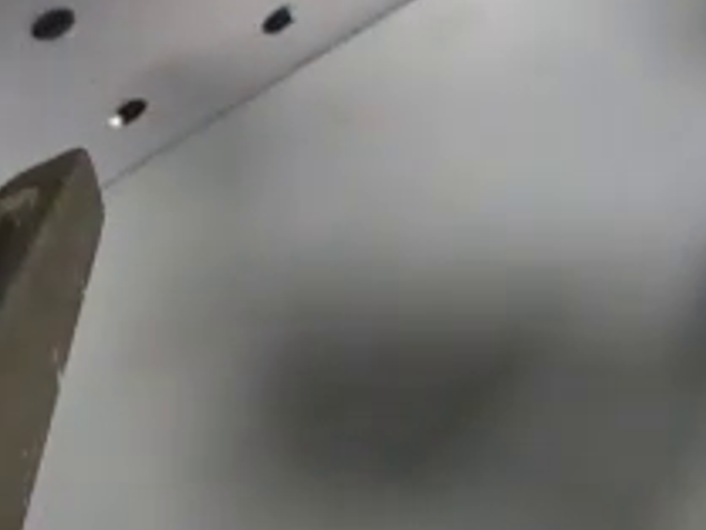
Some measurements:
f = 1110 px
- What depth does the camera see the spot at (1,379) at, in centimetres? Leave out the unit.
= 10.5
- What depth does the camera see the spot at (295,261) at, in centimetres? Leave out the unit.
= 17.1
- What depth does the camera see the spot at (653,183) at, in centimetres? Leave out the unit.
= 16.2
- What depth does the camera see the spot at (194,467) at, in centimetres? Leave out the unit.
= 16.4
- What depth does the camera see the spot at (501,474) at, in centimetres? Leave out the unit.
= 15.4
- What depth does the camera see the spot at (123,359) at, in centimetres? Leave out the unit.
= 17.2
